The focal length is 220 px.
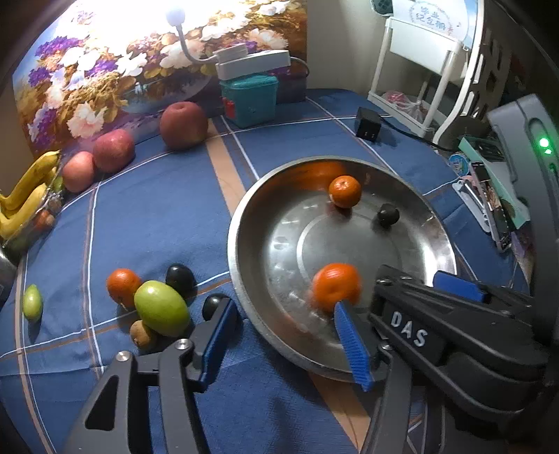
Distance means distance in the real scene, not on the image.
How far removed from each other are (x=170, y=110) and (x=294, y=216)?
0.789ft

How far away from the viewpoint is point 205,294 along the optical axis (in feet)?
0.591

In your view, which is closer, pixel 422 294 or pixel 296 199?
pixel 422 294

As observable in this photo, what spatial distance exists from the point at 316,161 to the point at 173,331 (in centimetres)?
22.5

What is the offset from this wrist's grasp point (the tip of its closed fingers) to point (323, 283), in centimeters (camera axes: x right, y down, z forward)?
(3.0, -0.7, 2.5)

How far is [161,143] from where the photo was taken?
0.962 feet

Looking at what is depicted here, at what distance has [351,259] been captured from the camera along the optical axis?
0.683 ft

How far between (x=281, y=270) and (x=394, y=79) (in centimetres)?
75.2

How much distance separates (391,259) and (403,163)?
200 millimetres

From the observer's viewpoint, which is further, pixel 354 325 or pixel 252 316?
pixel 252 316

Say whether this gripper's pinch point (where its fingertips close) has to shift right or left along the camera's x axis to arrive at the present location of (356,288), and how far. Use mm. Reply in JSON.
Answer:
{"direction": "right", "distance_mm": 56}

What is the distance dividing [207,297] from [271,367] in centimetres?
7.7

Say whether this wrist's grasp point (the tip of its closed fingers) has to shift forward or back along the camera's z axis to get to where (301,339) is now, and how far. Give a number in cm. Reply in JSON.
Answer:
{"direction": "forward", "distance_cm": 2.7}

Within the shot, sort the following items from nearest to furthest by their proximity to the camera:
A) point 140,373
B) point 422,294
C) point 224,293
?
point 140,373, point 422,294, point 224,293

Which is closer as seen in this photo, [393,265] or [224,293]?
[224,293]

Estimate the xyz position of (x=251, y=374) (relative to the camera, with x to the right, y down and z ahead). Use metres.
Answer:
(-0.026, 0.103, 0.149)

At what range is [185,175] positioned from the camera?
251 millimetres

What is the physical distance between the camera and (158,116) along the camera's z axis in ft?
0.937

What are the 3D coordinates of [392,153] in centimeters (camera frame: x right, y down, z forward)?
(19.2, -16.2, 31.4)

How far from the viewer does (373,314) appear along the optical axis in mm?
94

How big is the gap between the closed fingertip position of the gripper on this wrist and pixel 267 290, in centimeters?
5.2

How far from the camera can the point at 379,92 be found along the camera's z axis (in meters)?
0.486

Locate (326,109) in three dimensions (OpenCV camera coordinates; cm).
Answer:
(9.1, -28.2, 37.4)

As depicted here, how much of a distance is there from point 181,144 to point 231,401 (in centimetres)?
32.4

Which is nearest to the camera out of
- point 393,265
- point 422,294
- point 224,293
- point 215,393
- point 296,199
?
point 422,294

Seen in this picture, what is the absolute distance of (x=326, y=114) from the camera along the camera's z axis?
0.364 metres

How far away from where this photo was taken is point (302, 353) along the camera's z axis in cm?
13.4
